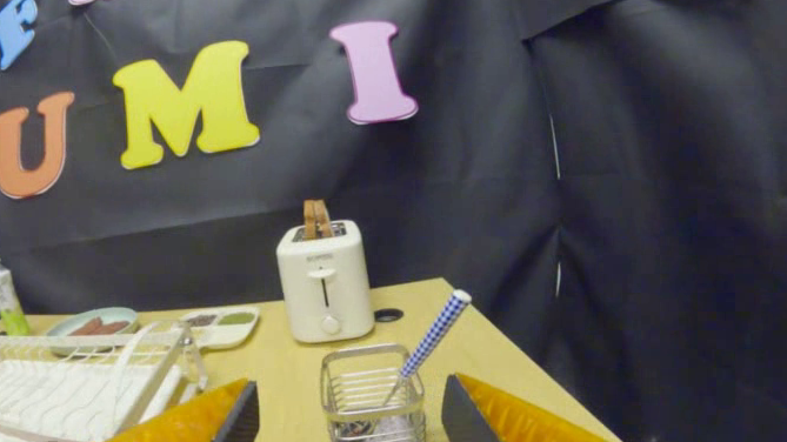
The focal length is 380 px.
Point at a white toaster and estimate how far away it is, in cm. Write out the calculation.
Location: (321, 263)
Edges: (283, 289), (367, 275)
Size in the image = sqrt((367 - 283)^2 + (289 - 275)^2) = 85 px
True size ≈ 12.0 cm
Depth = focal length * true size / size in the image = 380 * 12.0 / 85 = 53.6 cm
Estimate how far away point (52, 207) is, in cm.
74.3
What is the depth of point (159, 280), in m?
0.808
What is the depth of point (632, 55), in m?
0.483
